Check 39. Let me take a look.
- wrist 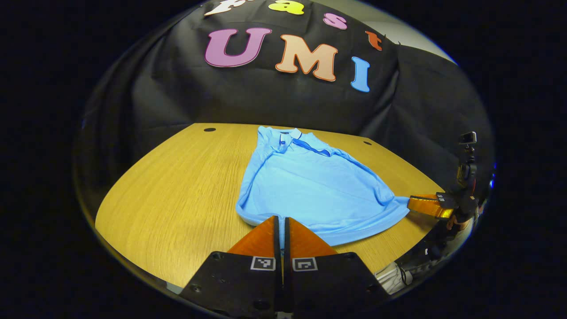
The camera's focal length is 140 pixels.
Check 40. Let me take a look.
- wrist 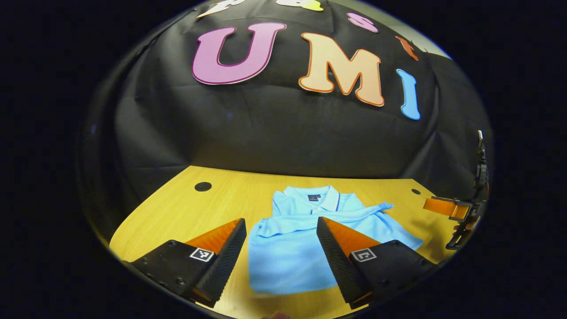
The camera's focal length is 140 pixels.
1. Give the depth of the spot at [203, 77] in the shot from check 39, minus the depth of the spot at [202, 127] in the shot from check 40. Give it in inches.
3.1
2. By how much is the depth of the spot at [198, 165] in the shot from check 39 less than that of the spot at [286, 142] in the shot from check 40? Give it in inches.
5.7
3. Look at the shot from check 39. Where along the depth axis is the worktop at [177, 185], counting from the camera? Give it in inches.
8.5
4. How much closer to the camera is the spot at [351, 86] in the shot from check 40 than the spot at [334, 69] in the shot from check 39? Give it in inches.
8.3
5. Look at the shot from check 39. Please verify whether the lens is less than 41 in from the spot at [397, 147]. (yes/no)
Yes
